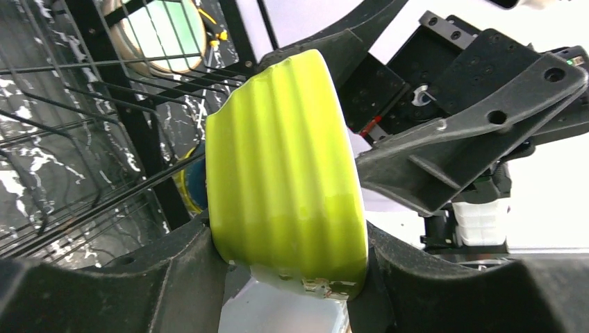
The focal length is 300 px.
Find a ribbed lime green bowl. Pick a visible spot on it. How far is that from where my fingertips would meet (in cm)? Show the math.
Where the fingertips would meet: pixel (284, 205), depth ≈ 14.9 cm
Ribbed lime green bowl: pixel (287, 206), depth ≈ 9.0 cm
Forward = object depth − fingertip depth = 9.0 − 14.9 = -5.9 cm
Right of the fingertips ≈ 0.2 cm
Down from the fingertips ≈ -0.7 cm
Straight-line distance = √(forward² + right² + down²) = √((-5.9)² + 0.2² + (-0.7)²) = 5.9 cm
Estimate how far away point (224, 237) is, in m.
0.104
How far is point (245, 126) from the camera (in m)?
0.105
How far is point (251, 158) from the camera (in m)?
0.100
